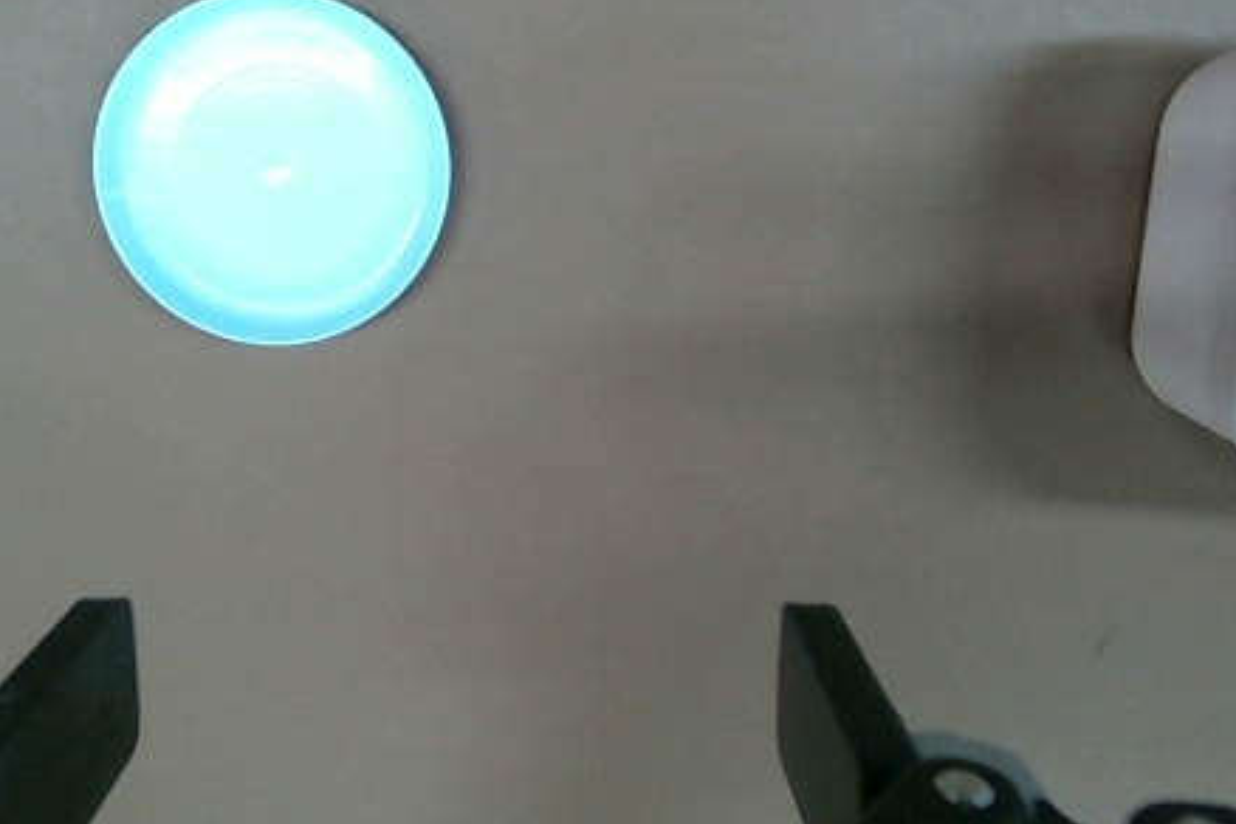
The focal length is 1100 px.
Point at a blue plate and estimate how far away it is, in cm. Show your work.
Pixel: (275, 170)
Edge pixels: (94, 166), (450, 166)
Span in pixels = 450 − 94 = 356 px
Actual span ≈ 18.4 cm
Depth = focal length × actual span ÷ span in pixels = 1100 × 18.4 ÷ 356 = 56.9 cm
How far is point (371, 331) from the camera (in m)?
0.592
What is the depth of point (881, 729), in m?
0.117
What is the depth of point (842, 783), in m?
0.119
